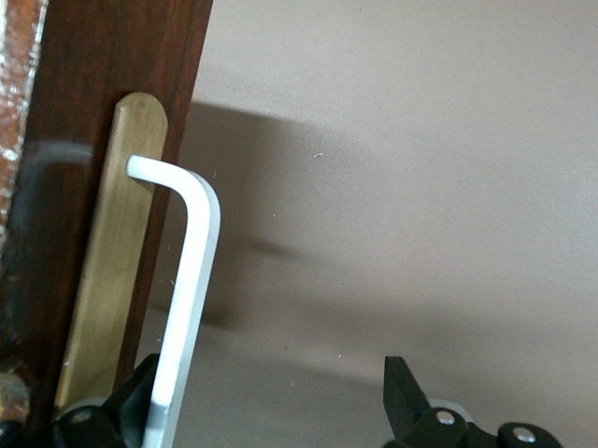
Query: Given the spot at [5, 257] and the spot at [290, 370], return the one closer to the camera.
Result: The spot at [5, 257].
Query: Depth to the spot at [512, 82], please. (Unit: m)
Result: 0.257 m.
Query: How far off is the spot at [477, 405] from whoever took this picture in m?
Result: 0.264 m.
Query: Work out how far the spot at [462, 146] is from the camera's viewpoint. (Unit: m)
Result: 0.262 m.
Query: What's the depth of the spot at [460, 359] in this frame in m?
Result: 0.265 m.
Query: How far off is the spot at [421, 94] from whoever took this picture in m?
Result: 0.264 m.
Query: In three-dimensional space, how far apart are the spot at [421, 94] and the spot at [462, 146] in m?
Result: 0.048 m.
